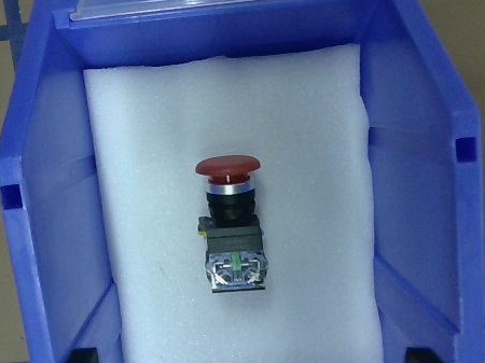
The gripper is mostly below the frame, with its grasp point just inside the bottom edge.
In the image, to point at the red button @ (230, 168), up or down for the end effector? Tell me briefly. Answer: The answer is up.
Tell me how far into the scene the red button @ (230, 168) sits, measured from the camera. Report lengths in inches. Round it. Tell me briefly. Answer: Approximately 11 inches.
